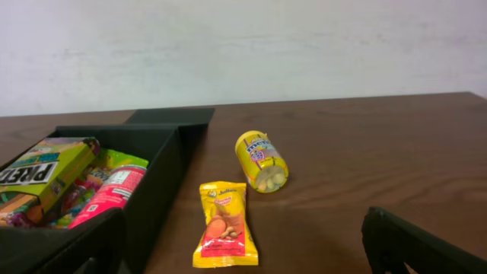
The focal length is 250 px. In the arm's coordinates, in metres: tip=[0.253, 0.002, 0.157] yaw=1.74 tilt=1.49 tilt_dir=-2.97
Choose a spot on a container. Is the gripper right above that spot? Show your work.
Container: at (163, 198)
Where the gripper would land: below the image
Error right in the image ≈ -0.113 m
Error up in the image ≈ 0.170 m
Image right, in the arm's axes = (cos(yaw), sin(yaw)) = (cos(1.74), sin(1.74)) = (-0.168, 0.986)
Image up, in the arm's axes = (-sin(yaw), cos(yaw)) = (-0.986, -0.168)
Move = error right · image right + error up · image up = -0.113 · (-0.168, 0.986) + 0.170 · (-0.986, -0.168) = (-0.149, -0.140) m
New position = tip + move = (0.253, 0.002) + (-0.149, -0.140) = (0.104, -0.138) m
Distance to move = √((-0.149)² + (-0.140)²) = 0.204 m
Lined up (within 0.02 m)? 0.204 ≥ 0.02, so no
